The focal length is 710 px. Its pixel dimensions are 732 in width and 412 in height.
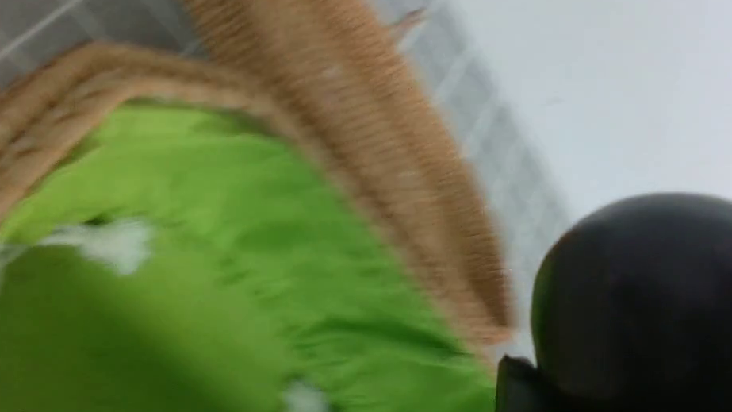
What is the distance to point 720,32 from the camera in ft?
1.57

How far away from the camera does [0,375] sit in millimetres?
273

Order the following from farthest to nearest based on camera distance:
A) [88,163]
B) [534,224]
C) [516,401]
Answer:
[534,224] > [88,163] > [516,401]

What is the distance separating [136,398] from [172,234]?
0.236ft

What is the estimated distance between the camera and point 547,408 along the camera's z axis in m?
0.09

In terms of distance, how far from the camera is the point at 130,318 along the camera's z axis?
0.32 m

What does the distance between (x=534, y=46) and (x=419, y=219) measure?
0.22 metres

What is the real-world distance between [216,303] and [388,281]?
0.10m

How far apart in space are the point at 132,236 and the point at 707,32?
0.40 meters

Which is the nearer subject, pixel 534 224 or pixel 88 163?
pixel 88 163

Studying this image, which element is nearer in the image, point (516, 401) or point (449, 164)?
point (516, 401)

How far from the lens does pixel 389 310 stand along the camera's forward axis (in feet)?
1.00

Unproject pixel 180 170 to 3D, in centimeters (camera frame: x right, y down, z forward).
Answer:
(-7.0, -1.3, 27.8)

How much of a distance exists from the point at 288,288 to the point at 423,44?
273mm

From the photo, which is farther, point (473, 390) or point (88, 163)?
point (473, 390)

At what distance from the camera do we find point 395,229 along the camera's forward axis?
313 mm

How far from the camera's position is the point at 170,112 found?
0.748 ft

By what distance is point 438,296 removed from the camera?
0.979 feet

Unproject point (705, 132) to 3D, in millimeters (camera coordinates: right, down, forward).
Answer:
(260, -57, 539)

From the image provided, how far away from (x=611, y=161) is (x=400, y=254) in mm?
381

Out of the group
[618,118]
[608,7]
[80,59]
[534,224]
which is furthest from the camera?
[534,224]

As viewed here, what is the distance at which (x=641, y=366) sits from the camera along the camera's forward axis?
0.306 ft

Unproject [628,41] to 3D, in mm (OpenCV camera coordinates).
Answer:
(192, -120, 520)
